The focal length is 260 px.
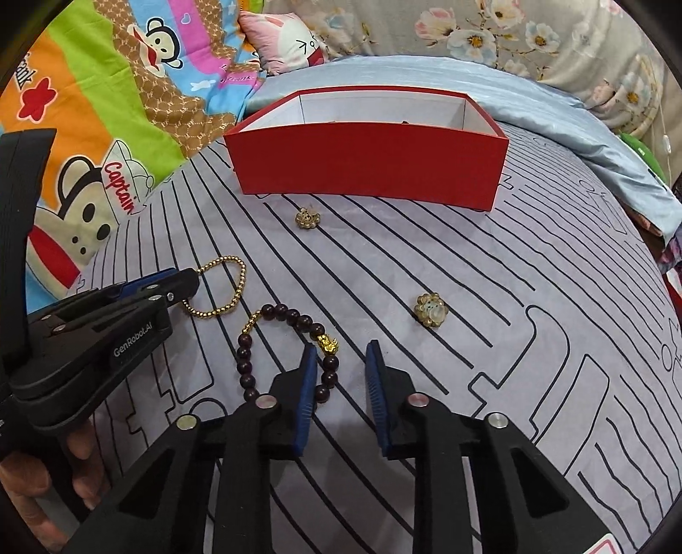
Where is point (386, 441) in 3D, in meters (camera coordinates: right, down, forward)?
(0.013, 0.044, 0.065)

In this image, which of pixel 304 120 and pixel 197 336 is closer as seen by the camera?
pixel 197 336

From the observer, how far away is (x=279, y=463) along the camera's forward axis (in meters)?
0.097

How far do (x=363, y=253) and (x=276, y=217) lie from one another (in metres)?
0.083

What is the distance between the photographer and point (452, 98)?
9.82 inches

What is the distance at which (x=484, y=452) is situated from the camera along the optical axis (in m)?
0.057

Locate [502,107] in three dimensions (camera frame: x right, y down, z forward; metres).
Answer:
(0.289, -0.323, 0.328)

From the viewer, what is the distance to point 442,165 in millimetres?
169

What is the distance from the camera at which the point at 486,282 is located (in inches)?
5.79

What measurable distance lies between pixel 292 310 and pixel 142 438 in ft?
0.400

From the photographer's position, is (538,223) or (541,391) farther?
(538,223)

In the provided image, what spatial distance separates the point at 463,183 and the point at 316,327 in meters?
0.150

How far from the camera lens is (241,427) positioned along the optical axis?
2.49 inches

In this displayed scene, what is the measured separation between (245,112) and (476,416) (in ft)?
2.062

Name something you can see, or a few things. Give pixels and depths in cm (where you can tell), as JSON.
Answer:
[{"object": "dark bead bracelet", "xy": [294, 318]}, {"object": "red box", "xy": [367, 164], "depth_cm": 18.4}]

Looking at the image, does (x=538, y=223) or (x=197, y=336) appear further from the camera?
(x=538, y=223)

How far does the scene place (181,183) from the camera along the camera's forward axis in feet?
0.913

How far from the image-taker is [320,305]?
0.148m
